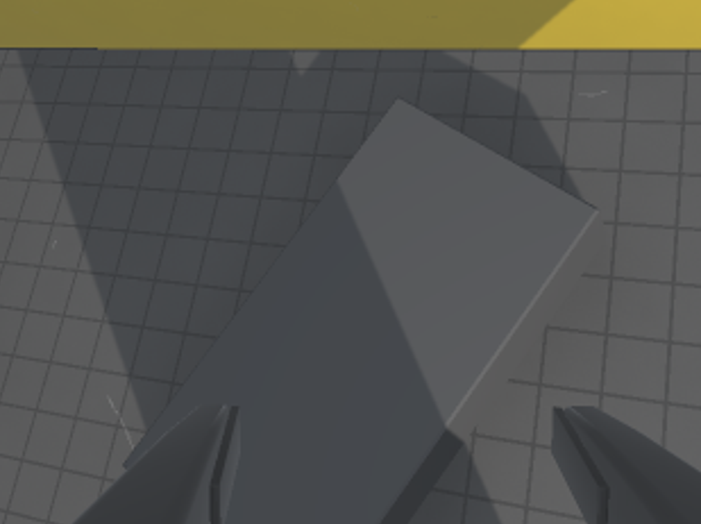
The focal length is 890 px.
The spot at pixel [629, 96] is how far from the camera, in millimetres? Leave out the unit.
276
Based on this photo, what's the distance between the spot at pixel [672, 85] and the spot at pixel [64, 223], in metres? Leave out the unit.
0.215
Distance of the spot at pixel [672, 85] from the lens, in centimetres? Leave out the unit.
27.3
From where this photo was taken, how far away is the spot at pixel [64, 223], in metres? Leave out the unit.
0.328
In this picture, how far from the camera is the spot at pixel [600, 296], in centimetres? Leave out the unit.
26.2
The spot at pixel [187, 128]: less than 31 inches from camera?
yep
